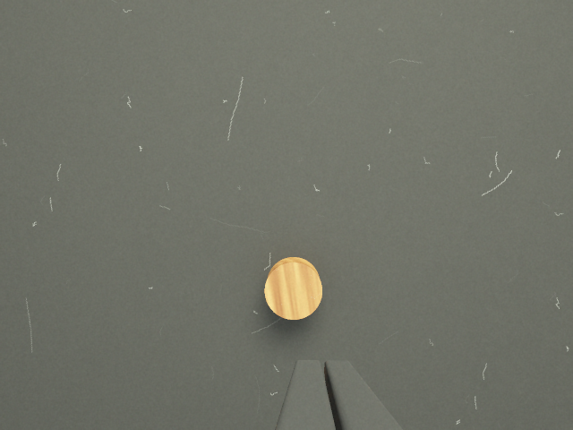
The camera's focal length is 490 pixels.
How far should I advance the hand so its fingertips are level with the cylinder? No need to be exact.
=> 16 cm.
tcp to the spot at pixel (184, 60) along the approach axis, how far
No need to be exact.
=> 19 cm.
How far off is the spot at pixel (119, 199) from the fingertips in each gripper direction? No need to be exact.
=> Left by 12 cm, then up by 4 cm, then forward by 19 cm.
If the jaws kept going straight ahead, would they pass within 3.1 cm of the cylinder? True or false?
=> True.
Checking: how far is the spot at pixel (287, 374) from my camera right now? No need to be exact.
=> 33 cm.
